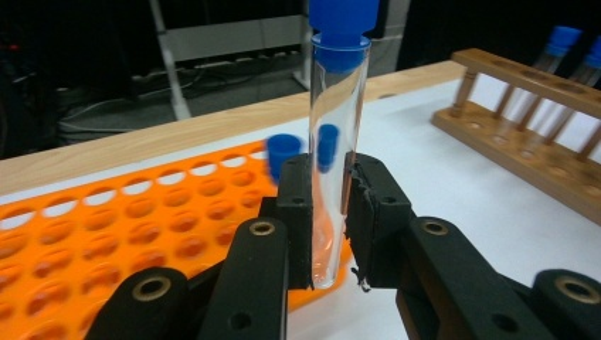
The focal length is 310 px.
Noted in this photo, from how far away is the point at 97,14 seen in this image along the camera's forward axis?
1.222 m

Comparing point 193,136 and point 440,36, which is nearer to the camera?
point 193,136

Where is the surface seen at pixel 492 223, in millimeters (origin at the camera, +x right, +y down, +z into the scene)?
(158, 43, 252)

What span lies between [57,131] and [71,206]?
153.3cm

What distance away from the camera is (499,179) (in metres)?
0.296

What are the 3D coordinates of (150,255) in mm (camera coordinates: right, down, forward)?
(-82, 47, 168)

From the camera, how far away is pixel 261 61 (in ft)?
6.984

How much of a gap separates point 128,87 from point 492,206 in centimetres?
152.3

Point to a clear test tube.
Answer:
(339, 128)

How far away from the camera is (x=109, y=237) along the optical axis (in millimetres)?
176

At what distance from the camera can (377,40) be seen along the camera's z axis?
2.525 meters

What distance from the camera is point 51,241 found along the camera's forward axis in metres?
0.177

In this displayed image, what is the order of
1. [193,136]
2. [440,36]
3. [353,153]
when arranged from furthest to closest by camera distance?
[440,36]
[193,136]
[353,153]

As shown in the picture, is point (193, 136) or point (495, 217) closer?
point (495, 217)

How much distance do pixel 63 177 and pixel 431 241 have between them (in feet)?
1.197

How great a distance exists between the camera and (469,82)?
0.326 metres

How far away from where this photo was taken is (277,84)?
1878 millimetres
